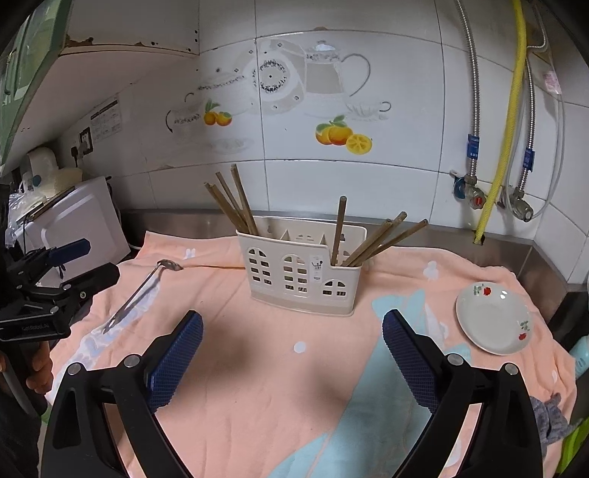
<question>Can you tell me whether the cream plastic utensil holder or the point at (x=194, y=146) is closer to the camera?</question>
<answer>The cream plastic utensil holder</answer>
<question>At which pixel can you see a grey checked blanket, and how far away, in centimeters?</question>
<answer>No grey checked blanket in this image</answer>
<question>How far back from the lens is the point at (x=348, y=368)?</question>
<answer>Approximately 29.1 cm</answer>
